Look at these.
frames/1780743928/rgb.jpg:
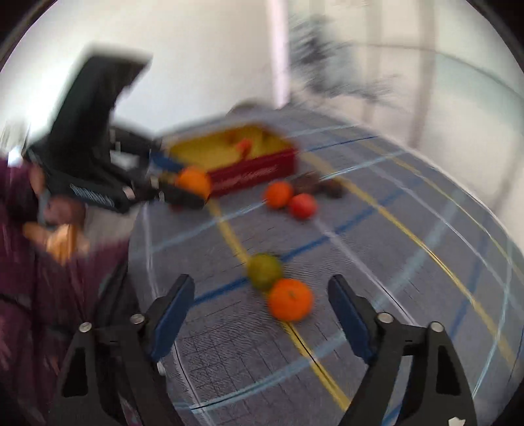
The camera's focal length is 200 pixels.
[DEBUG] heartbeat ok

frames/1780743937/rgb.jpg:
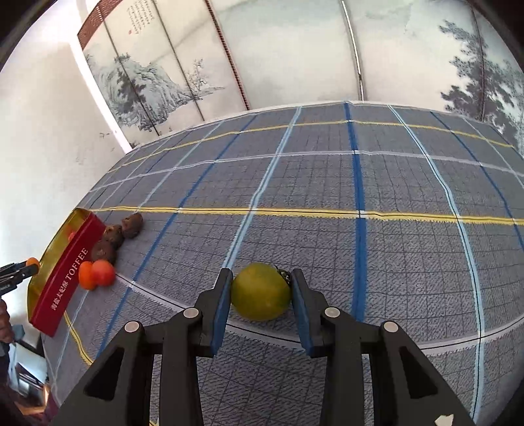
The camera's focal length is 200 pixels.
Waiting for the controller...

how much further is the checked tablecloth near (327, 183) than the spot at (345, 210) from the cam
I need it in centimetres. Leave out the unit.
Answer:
3.0
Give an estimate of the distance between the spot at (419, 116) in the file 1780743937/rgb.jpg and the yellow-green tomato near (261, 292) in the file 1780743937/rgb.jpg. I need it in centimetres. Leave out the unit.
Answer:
42.1
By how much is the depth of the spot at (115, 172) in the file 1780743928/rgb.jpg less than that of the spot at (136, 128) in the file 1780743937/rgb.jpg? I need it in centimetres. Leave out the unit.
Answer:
122.4
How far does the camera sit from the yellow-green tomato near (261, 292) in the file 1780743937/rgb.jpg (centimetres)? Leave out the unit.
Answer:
9.9
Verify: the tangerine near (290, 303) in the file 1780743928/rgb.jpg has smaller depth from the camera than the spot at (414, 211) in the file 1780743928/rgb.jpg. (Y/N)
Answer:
Y
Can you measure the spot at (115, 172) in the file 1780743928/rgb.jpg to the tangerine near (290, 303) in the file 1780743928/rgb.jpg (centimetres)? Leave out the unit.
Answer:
17.4
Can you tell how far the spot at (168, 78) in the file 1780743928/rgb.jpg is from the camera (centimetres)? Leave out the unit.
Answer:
127.1
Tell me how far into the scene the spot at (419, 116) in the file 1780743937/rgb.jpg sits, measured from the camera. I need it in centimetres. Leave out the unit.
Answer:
25.9
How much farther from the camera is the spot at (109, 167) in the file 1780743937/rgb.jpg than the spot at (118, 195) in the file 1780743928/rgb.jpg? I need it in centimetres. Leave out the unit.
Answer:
135.0
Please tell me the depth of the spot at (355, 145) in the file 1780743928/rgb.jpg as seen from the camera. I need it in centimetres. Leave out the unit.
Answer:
45.0
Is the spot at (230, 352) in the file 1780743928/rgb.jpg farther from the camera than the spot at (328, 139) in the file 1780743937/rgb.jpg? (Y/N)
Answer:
N
